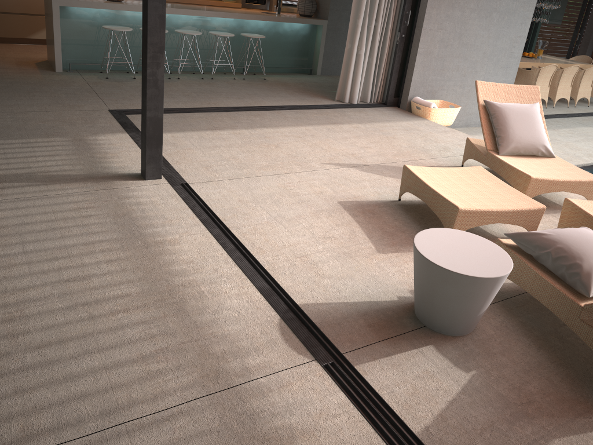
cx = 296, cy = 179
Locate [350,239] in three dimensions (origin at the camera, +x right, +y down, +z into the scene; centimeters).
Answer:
(35, 39, 332)

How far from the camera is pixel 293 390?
6.65 feet

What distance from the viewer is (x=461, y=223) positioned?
3.33 m

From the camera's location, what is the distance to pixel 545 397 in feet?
7.17

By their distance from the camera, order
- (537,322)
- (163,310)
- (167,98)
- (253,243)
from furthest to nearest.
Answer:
(167,98)
(253,243)
(537,322)
(163,310)

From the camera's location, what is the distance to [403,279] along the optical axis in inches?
116

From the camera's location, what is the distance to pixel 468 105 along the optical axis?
303 inches

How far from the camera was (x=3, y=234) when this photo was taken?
9.29ft

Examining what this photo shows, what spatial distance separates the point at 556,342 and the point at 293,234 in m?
1.58

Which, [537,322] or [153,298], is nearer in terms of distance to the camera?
[153,298]

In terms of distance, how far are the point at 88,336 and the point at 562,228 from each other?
10.5 feet

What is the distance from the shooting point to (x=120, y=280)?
257 cm

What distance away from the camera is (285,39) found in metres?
8.30

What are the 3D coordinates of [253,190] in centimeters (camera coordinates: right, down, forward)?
(-33, 9, 386)

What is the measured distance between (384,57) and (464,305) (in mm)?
5102

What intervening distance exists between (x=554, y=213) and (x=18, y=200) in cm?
397

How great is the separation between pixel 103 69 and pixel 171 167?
12.2 feet

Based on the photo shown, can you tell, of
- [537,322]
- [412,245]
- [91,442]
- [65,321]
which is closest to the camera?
[91,442]

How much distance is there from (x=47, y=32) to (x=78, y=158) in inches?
152

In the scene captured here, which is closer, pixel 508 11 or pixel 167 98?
pixel 167 98

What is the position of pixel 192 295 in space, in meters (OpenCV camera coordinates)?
(-0.51, 0.57, 2.52)

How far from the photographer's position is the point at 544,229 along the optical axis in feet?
12.6

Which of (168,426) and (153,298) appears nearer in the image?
(168,426)
